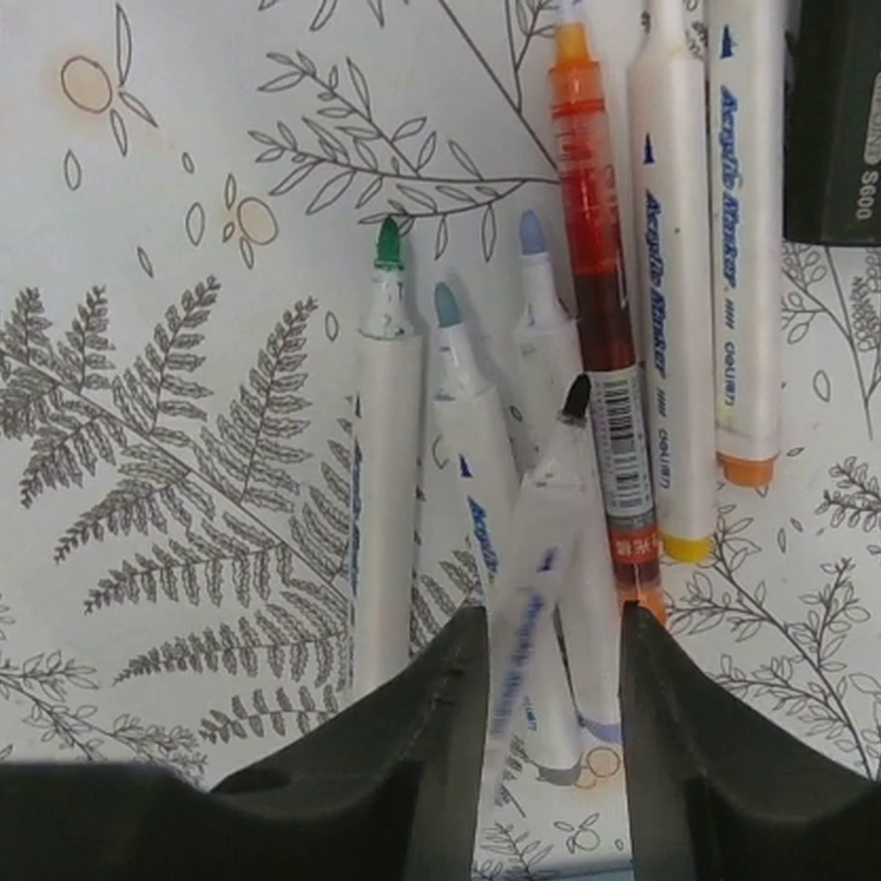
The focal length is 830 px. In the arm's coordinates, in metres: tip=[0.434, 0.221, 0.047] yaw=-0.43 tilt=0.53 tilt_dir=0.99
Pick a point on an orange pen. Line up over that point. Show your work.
Orange pen: pixel (577, 85)
Spot straight below the gripper: (549, 583)
Gap right in the image ~ 0.006 m
Gap up in the image ~ 0.090 m
Image right, in the arm's axes = (cos(yaw), sin(yaw)) = (cos(-0.43), sin(-0.43)) = (0.909, -0.417)
Image up, in the arm's axes = (-sin(yaw), cos(yaw)) = (0.417, 0.909)
Move = gap right * image right + gap up * image up = 0.006 * (0.909, -0.417) + 0.090 * (0.417, 0.909) = (0.043, 0.079) m
New position = tip + move = (0.434, 0.221) + (0.043, 0.079) = (0.477, 0.300) m
Length of the move = sqrt(0.043**2 + 0.079**2) = 0.090 m
Lined up already (within 0.02 m)? 0.090 >= 0.02, so no
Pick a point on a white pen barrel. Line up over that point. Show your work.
White pen barrel: pixel (389, 364)
Spot straight below the gripper: (549, 583)
Gap right in the image ~ -0.029 m
Gap up in the image ~ 0.042 m
Image right, in the arm's axes = (cos(yaw), sin(yaw)) = (cos(-0.43), sin(-0.43)) = (0.909, -0.417)
Image up, in the arm's axes = (-sin(yaw), cos(yaw)) = (0.417, 0.909)
Move = gap right * image right + gap up * image up = -0.029 * (0.909, -0.417) + 0.042 * (0.417, 0.909) = (-0.009, 0.050) m
New position = tip + move = (0.434, 0.221) + (-0.009, 0.050) = (0.425, 0.271) m
Length of the move = sqrt((-0.009)**2 + 0.050**2) = 0.051 m
Lined up already (within 0.02 m)? 0.051 >= 0.02, so no
